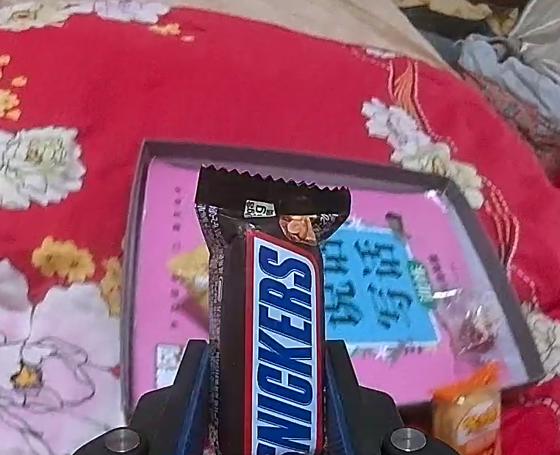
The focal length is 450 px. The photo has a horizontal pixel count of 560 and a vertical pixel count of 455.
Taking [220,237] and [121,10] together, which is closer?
[220,237]

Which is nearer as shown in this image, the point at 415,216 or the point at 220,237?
the point at 220,237

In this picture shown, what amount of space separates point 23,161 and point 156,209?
117 mm

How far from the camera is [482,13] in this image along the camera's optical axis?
5.196 ft

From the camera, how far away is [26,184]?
0.991ft

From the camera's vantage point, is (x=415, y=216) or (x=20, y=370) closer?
(x=20, y=370)

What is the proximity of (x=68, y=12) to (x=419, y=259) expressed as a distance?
54.7 cm

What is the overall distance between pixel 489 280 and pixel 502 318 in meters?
0.039

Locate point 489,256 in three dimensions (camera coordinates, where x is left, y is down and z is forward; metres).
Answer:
(-0.191, 0.025, 0.383)

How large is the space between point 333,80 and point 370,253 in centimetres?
30.2

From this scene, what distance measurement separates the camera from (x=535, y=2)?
1.461 metres

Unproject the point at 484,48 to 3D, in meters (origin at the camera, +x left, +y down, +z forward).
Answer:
(-0.767, -0.670, 1.485)

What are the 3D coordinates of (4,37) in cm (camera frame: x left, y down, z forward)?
(33.9, -23.8, 45.0)

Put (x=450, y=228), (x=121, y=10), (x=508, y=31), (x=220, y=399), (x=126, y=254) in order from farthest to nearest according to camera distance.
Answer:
(x=508, y=31), (x=121, y=10), (x=450, y=228), (x=126, y=254), (x=220, y=399)

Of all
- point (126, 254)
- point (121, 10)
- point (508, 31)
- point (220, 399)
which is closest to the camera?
point (220, 399)

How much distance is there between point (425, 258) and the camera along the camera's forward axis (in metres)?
0.391

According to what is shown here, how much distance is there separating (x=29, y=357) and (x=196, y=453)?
213mm

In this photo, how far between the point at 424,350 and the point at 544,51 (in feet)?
5.326

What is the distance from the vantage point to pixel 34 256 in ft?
0.892

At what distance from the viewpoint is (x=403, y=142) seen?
1.732ft

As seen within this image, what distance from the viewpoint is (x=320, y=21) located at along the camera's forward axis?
78.1 cm

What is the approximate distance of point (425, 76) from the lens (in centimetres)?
69.6

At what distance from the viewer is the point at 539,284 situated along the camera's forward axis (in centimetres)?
40.9
